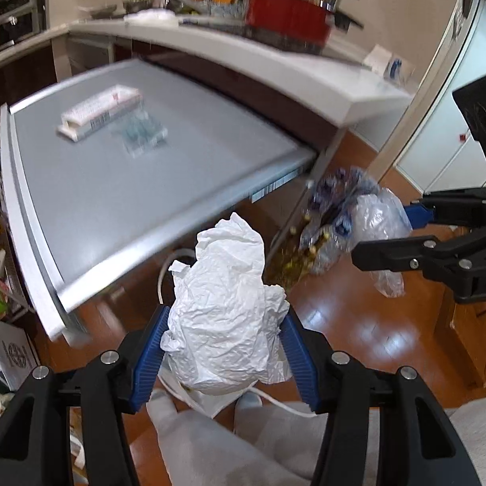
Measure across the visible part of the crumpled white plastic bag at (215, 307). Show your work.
Physical size ≈ 5.1 cm
Opposite edges: (168, 319), (284, 291)
Size in pixels = √((284 − 168)² + (319 − 291)²) = 119 px
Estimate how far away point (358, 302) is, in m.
1.03
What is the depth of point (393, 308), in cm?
104.5
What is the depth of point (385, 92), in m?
0.32
